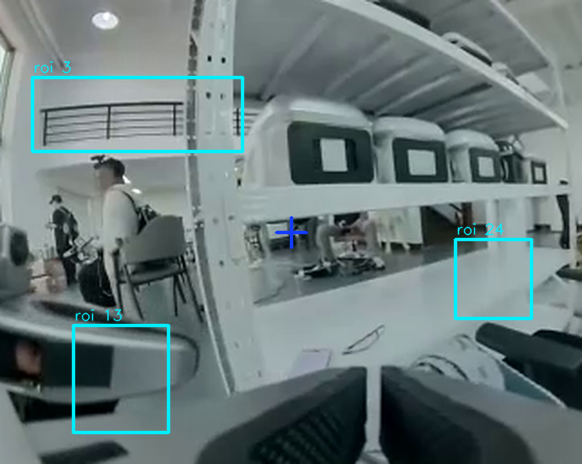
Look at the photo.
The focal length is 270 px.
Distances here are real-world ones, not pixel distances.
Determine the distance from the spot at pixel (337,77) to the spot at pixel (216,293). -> about 78.2 centimetres
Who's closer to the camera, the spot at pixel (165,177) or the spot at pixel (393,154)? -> the spot at pixel (393,154)
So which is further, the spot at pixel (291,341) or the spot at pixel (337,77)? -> the spot at pixel (337,77)
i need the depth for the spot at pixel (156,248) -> about 174.2 centimetres
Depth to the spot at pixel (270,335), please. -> about 75.9 centimetres
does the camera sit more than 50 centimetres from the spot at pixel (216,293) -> no
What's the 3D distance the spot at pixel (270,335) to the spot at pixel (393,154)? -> about 61.8 centimetres
